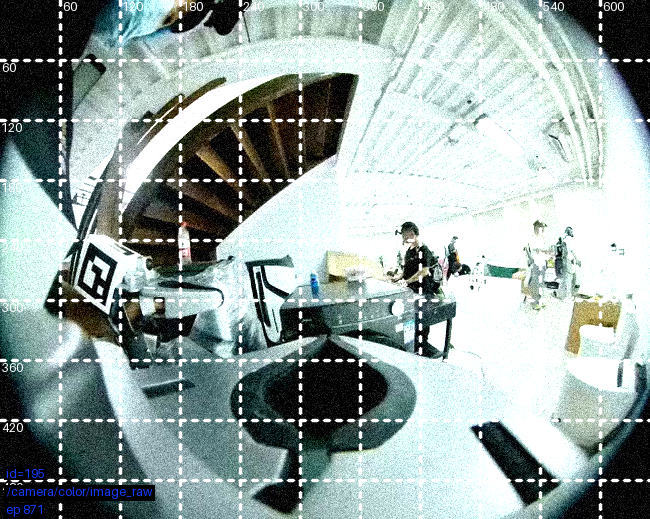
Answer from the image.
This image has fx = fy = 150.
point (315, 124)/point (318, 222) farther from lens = point (318, 222)
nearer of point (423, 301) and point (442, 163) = point (423, 301)
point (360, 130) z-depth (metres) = 1.35
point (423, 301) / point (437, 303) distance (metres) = 0.14
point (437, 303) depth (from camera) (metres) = 1.13
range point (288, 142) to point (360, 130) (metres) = 0.77
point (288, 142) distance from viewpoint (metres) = 1.31
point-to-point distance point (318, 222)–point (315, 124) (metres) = 1.14
